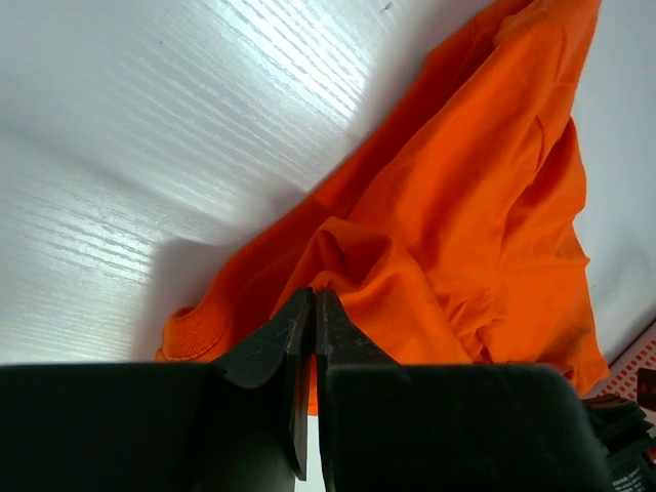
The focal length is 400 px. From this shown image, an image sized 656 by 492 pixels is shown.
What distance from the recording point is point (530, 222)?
22.9cm

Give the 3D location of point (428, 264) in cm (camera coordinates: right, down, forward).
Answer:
(5.2, 0.7, 21.3)

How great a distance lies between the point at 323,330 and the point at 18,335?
12.1cm

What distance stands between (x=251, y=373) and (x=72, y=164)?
0.098 meters

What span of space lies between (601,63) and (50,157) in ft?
0.888

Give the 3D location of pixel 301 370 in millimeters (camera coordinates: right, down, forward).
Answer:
(-7, 29, 98)

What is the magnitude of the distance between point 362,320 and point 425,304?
0.033 metres

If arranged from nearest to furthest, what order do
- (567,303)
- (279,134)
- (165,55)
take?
(165,55) → (279,134) → (567,303)

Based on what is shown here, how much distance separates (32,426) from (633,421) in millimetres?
485

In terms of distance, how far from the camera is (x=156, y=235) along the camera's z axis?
151 mm

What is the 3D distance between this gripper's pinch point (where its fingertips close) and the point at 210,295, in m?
0.043

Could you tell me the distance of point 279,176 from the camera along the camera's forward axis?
165 mm

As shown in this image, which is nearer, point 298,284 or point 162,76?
point 162,76

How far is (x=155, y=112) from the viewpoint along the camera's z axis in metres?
0.130

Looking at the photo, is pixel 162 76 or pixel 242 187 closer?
pixel 162 76

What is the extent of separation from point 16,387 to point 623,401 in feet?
1.624

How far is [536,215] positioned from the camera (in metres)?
0.227

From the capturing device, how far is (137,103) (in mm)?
126

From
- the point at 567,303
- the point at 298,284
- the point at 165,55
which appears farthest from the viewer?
the point at 567,303

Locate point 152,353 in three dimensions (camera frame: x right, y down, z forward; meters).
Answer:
(-0.080, 0.046, 0.179)

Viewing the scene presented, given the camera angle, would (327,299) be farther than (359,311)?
No

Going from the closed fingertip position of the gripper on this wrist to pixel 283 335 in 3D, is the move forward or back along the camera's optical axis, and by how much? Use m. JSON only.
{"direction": "back", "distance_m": 0.053}

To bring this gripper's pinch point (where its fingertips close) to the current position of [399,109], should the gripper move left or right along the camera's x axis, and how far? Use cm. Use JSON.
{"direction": "right", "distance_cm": 3.5}

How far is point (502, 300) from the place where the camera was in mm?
283

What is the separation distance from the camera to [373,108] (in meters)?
0.169

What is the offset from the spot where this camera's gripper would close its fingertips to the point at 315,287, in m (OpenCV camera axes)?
(-0.001, -0.001, 0.019)

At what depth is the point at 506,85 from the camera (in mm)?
156
